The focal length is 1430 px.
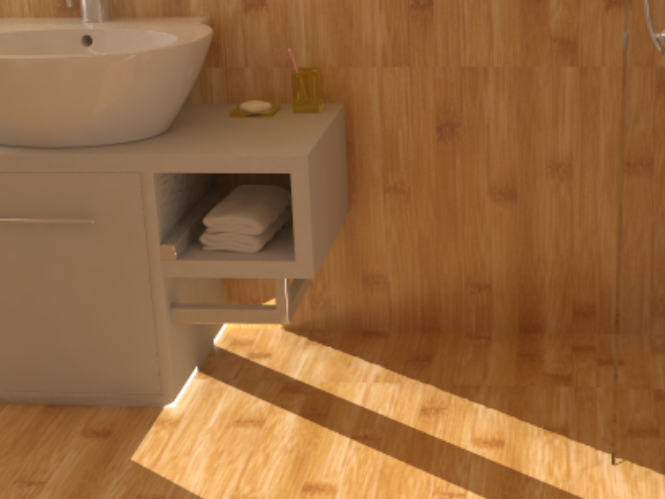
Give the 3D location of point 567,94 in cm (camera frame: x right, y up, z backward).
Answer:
(54, 36, -333)

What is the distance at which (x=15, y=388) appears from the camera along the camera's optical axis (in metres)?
3.22

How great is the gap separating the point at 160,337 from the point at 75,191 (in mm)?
360

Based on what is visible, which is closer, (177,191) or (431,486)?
(431,486)

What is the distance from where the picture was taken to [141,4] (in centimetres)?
342

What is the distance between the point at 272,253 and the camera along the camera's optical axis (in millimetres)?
3087

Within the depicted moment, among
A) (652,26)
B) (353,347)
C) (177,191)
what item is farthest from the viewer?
(353,347)

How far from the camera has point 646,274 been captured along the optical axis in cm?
268

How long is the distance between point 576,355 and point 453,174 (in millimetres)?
521

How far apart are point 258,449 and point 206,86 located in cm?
95

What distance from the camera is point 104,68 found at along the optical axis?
2.97m

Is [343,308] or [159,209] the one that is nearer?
[159,209]

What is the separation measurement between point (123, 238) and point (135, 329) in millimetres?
205

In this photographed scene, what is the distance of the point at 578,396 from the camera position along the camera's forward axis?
3.14 m

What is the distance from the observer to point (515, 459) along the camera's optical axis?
285 cm

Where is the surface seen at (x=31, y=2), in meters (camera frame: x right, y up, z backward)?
(-0.70, 0.58, -3.47)

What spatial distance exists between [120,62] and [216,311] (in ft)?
1.85

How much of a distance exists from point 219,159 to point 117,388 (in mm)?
581

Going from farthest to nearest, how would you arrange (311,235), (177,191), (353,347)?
1. (353,347)
2. (177,191)
3. (311,235)

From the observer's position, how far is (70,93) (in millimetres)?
2993

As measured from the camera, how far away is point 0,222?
309 cm

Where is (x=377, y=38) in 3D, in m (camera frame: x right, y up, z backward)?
(0.11, 0.49, -3.36)

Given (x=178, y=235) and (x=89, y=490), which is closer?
(x=89, y=490)
